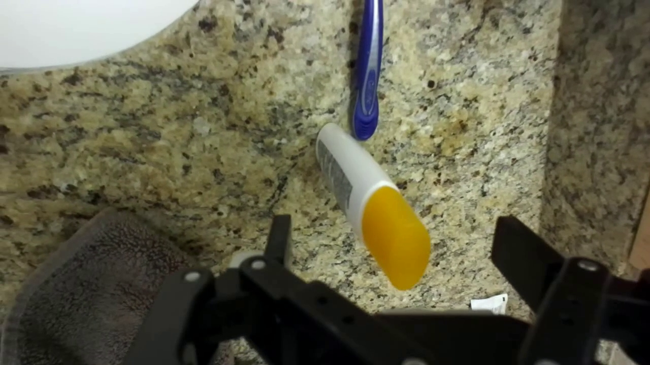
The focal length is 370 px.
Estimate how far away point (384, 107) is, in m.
0.241
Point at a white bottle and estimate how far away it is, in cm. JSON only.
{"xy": [389, 228], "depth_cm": 15.0}
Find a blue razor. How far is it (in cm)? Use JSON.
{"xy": [368, 59], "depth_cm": 19.9}
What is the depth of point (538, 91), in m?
0.269
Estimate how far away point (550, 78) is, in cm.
26.8
